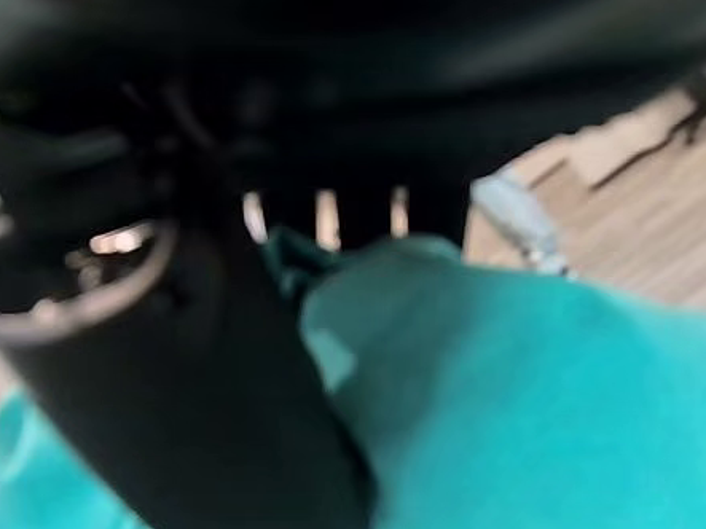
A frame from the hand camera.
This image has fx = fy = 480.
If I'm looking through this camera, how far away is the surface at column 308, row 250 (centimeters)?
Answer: roughly 10.6 cm
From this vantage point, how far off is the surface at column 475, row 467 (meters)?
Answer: roughly 0.077 m
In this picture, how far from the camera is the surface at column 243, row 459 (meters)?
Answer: roughly 0.065 m
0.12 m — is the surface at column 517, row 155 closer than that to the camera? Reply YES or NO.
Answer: YES
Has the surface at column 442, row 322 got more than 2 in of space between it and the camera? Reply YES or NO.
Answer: YES
